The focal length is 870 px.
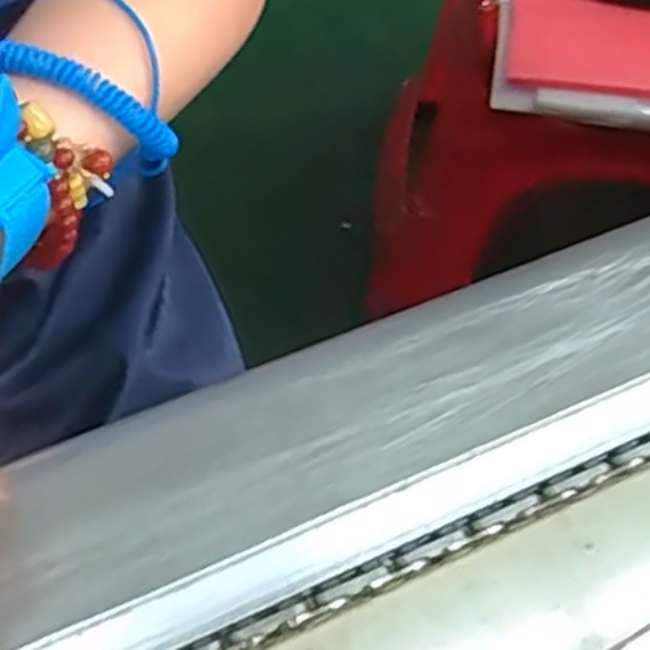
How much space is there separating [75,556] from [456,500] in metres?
0.08

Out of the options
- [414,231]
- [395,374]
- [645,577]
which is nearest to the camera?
[395,374]

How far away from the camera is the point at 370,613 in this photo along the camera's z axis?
300 mm

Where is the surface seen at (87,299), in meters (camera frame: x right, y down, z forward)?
(-0.104, -0.013, 0.392)

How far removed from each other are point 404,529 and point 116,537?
2.37 inches

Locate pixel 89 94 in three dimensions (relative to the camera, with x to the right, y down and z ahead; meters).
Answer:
(-0.070, -0.069, 0.255)

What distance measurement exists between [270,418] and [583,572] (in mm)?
153

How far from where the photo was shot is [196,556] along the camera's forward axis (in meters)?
0.19

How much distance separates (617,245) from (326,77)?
107.4cm

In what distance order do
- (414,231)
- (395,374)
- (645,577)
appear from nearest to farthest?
1. (395,374)
2. (645,577)
3. (414,231)

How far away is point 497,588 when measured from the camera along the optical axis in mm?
303

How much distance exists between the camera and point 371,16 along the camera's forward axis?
54.69 inches

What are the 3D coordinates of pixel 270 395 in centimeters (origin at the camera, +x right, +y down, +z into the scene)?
(-1.2, 1.5, 20.3)

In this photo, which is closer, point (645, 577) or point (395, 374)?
point (395, 374)

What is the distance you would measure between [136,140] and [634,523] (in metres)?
0.21

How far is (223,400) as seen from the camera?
203 millimetres

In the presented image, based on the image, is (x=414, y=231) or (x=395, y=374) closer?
(x=395, y=374)

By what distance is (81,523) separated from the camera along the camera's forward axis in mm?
192

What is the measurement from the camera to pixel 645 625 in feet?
0.96

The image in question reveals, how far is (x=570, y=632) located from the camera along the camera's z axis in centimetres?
29.4

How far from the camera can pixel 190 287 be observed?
1.453 feet

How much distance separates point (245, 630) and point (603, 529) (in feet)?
0.51
